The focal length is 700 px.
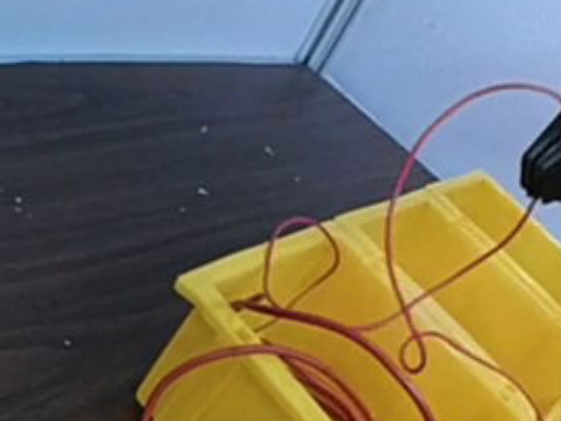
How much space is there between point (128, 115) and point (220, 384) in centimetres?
28.8

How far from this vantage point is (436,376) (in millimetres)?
326

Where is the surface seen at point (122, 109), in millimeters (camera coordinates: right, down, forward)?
(-116, -75, 505)

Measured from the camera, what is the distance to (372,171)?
639 millimetres

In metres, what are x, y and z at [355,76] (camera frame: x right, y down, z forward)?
(0.091, -0.158, 0.822)

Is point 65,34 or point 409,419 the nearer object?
point 409,419

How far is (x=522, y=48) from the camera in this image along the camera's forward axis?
0.701 metres

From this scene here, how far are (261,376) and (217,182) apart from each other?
25.9cm

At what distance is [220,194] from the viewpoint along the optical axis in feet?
1.571

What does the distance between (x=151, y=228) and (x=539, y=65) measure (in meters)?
0.478

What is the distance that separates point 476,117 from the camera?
0.745 metres

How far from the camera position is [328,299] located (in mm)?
352

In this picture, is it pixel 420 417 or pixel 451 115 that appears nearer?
pixel 420 417

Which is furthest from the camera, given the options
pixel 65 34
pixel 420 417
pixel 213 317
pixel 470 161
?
pixel 470 161

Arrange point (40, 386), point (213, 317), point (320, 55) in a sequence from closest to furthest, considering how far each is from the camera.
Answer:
point (213, 317) < point (40, 386) < point (320, 55)

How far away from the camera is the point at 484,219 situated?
53.1 centimetres

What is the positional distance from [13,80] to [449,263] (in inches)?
12.69

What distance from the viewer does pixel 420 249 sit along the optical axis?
0.449m

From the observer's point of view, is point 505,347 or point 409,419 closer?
point 409,419

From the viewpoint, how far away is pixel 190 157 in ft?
1.629

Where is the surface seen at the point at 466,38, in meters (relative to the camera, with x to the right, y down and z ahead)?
(0.206, -0.186, 0.737)

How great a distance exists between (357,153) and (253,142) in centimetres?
13.5
